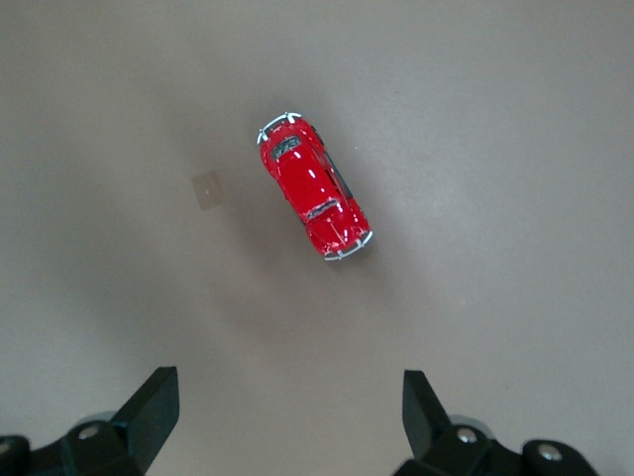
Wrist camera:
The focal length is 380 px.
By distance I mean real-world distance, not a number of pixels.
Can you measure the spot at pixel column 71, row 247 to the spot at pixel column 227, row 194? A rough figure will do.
15 centimetres.
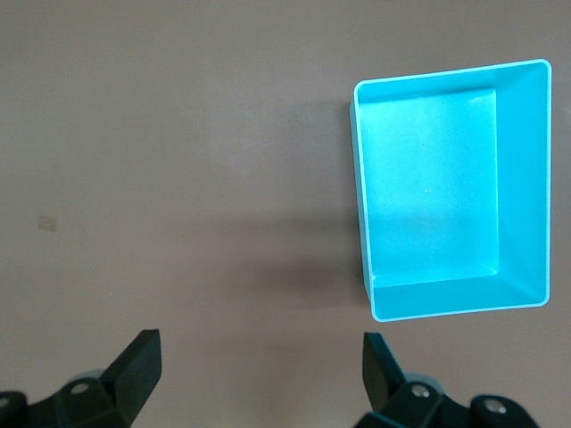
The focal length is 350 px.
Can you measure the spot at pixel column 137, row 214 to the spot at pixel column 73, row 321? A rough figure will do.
23 centimetres.
